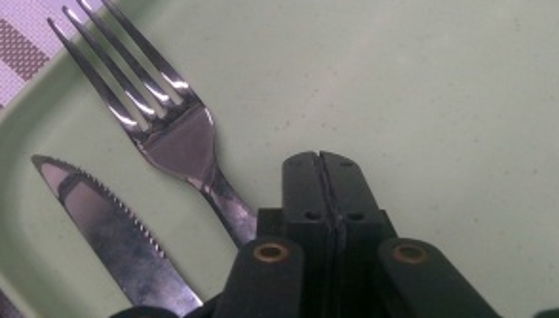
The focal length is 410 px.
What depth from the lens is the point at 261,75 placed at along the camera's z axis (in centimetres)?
12.8

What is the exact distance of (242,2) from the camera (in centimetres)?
13.6

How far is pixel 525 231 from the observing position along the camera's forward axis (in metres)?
0.108

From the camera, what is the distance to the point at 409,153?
0.384 ft

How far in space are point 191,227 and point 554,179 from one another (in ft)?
0.330

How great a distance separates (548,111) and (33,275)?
0.501 feet

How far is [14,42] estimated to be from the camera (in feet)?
0.473

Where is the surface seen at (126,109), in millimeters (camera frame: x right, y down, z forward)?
(-48, -16, 128)

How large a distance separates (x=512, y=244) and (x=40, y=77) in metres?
0.142

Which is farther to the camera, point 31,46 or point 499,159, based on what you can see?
point 31,46

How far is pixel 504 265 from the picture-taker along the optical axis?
0.350 ft

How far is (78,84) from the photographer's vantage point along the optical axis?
5.11 inches

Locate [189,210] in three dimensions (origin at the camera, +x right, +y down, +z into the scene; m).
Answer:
(-0.026, 0.015, 0.119)

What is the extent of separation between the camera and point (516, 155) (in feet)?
0.375

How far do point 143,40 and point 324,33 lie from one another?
58 millimetres

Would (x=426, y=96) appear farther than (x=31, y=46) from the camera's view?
No

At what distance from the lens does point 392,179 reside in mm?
115

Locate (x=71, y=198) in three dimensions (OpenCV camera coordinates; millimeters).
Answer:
(-63, 12, 122)

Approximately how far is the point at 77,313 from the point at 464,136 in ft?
0.390

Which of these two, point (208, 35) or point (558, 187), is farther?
point (208, 35)

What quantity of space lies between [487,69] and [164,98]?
97 mm
